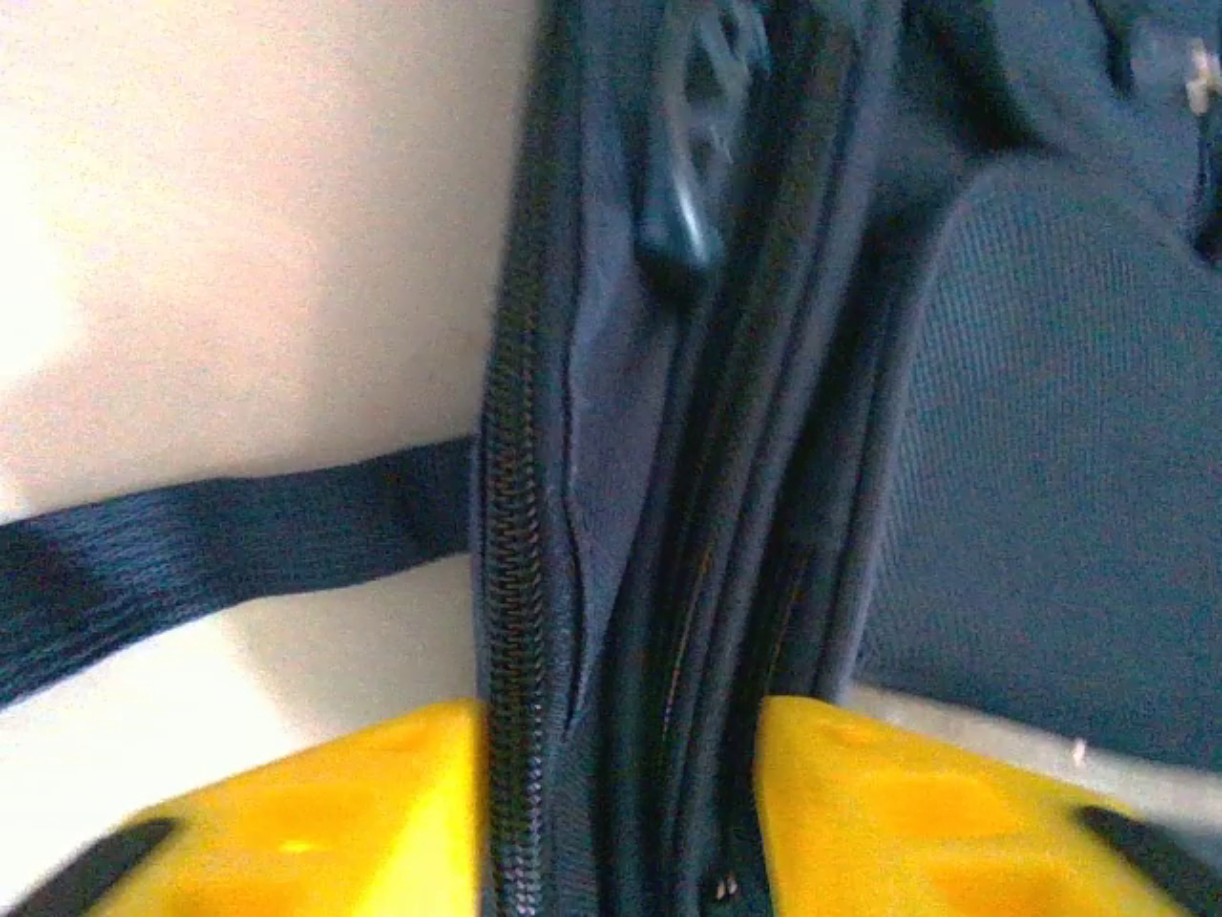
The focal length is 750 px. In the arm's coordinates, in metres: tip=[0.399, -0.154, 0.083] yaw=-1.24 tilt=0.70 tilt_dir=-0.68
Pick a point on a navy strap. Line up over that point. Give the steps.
Navy strap: pixel (100, 574)
Going straight down, the gripper lands at: (429, 609)
Gap right in the image ≈ -0.053 m
Gap up in the image ≈ 0.016 m
Image right, in the arm's axes = (cos(yaw), sin(yaw)) = (cos(-1.24), sin(-1.24)) = (0.325, -0.946)
Image up, in the arm's axes = (-sin(yaw), cos(yaw)) = (0.946, 0.325)
Move = gap right × image right + gap up × image up = -0.053 × (0.325, -0.946) + 0.016 × (0.946, 0.325) = (-0.002, 0.055) m
New position = tip + move = (0.399, -0.154) + (-0.002, 0.055) = (0.397, -0.099) m
Distance to move = √((-0.002)² + 0.055²) = 0.055 m
Lined up to begin with (within 0.02 m)? 0.055 ≥ 0.02, so no
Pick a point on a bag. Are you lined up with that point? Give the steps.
Bag: pixel (854, 402)
Going straight down, the gripper lands at: (429, 609)
Gap right in the image ≈ 0.052 m
Gap up in the image ≈ 0.040 m
Image right, in the arm's axes = (cos(yaw), sin(yaw)) = (cos(-1.24), sin(-1.24)) = (0.325, -0.946)
Image up, in the arm's axes = (-sin(yaw), cos(yaw)) = (0.946, 0.325)
Move = gap right × image right + gap up × image up = 0.052 × (0.325, -0.946) + 0.040 × (0.946, 0.325) = (0.055, -0.036) m
New position = tip + move = (0.399, -0.154) + (0.055, -0.036) = (0.454, -0.190) m
Distance to move = √(0.055² + (-0.036)²) = 0.066 m
Lined up (within 0.02 m)? 0.066 ≥ 0.02, so no
